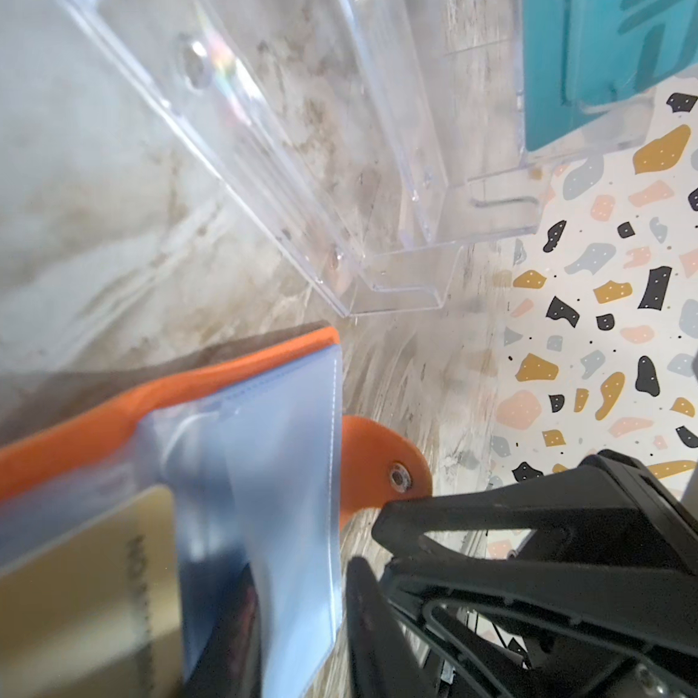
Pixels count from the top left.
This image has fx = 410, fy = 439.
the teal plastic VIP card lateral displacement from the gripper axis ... right 7cm
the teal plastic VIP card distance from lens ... 9cm
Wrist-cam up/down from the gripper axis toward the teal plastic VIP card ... up
